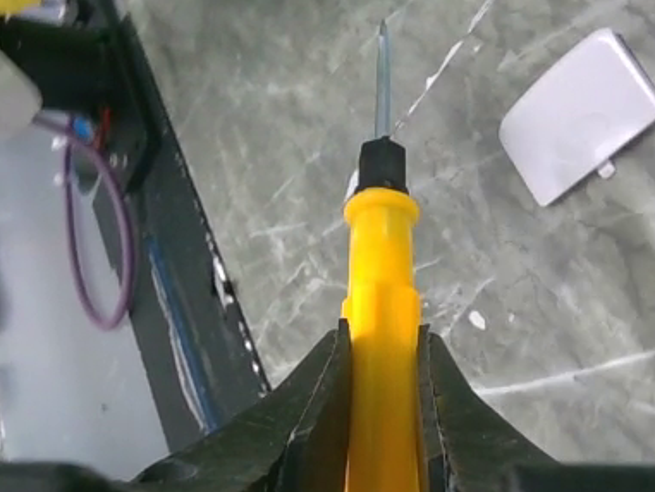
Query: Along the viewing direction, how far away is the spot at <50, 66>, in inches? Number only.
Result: 18.4
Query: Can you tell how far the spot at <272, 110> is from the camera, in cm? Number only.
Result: 34.7
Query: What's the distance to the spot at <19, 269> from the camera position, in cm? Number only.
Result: 71.8
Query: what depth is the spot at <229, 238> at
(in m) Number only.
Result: 0.380
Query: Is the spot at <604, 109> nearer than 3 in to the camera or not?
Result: no
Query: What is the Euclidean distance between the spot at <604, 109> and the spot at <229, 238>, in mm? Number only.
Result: 234
